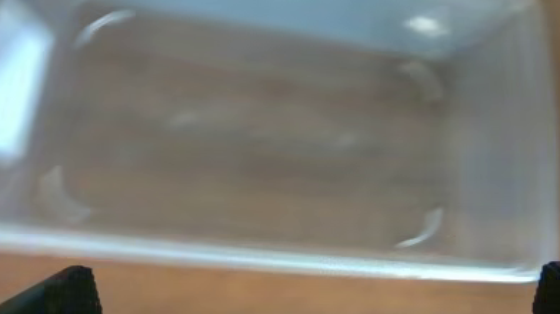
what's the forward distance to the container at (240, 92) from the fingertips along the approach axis around 25.0 centimetres
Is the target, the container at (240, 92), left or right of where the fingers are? left
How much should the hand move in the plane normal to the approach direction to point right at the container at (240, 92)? left by 5.9 centimetres, down by 5.6 centimetres
